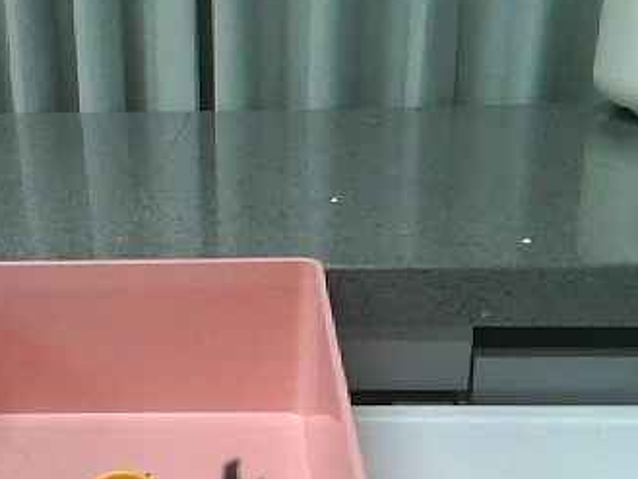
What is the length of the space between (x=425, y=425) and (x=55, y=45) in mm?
797

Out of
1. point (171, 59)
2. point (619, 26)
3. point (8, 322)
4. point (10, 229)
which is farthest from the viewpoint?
point (171, 59)

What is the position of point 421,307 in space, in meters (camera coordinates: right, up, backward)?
(0.062, -0.042, -0.594)

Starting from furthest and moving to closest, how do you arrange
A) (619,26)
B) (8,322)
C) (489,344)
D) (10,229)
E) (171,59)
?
(171,59) → (619,26) → (10,229) → (489,344) → (8,322)

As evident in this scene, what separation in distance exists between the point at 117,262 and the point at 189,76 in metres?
0.65

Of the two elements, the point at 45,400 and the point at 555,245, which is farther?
the point at 555,245

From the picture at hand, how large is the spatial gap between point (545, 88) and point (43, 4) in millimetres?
619

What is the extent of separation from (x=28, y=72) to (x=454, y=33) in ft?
1.70

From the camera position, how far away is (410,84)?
3.915 feet

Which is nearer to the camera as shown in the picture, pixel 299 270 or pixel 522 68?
pixel 299 270

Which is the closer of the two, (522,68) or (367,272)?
(367,272)

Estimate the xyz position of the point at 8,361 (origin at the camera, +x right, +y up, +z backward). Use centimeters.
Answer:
(-19.0, -7.5, -56.6)

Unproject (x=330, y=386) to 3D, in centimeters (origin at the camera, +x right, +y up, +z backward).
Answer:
(0.5, -6.5, -42.4)

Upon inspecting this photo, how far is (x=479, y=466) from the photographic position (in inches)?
21.36

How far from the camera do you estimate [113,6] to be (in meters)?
1.16

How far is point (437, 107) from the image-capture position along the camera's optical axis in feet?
3.84

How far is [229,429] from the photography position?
56.6cm

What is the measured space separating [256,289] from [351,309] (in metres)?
0.06

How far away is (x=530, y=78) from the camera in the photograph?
1.20 meters

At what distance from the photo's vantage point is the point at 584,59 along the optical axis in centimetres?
122.2

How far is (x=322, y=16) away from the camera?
3.786ft

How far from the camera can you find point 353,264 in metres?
0.59

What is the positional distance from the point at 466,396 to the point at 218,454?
6.93 inches
